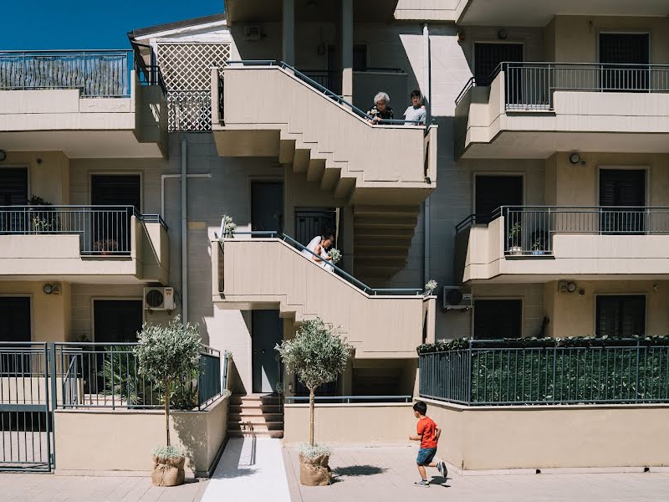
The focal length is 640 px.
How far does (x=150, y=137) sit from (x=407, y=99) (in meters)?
6.40

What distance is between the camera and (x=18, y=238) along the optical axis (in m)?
14.5

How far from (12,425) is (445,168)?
11.8m

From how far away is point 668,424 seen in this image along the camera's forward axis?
11.3 meters

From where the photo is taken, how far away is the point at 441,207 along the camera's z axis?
16367mm

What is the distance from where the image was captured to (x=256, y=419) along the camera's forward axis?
14.9 m

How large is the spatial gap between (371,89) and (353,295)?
5.27 metres

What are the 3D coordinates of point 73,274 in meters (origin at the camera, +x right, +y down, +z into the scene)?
(-5.90, 0.52, 14.44)

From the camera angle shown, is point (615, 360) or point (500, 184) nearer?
point (615, 360)

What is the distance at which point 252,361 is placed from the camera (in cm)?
1620

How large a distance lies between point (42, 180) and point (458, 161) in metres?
10.4

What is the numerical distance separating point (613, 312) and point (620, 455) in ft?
19.5

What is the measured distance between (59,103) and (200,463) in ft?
28.8

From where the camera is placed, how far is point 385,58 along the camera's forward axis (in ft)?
54.1

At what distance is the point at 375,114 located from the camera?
1394cm

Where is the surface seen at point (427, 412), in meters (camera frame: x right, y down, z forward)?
(1.92, 3.33, 13.19)

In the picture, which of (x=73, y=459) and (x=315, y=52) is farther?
(x=315, y=52)

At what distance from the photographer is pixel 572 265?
1468 centimetres

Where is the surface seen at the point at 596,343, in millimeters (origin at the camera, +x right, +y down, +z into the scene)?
(4703, 1657, 11505)

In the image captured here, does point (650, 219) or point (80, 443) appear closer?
point (80, 443)

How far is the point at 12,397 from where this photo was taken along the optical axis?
44.4ft
